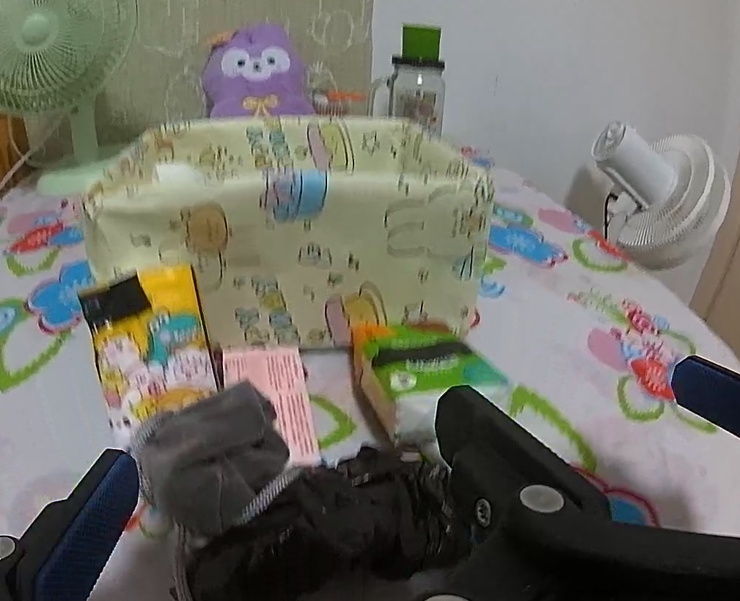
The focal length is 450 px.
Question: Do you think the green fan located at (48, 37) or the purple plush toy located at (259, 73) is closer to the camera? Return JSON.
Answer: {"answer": "green fan"}

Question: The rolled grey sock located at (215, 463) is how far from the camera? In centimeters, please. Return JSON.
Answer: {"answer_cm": 12.6}

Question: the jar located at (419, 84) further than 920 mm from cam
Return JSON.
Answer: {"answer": false}

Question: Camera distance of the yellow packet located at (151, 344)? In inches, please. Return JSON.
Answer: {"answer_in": 6.6}

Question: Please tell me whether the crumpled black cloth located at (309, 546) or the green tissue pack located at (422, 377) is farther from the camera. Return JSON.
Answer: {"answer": "green tissue pack"}

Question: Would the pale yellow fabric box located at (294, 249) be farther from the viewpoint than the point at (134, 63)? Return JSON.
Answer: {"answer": false}

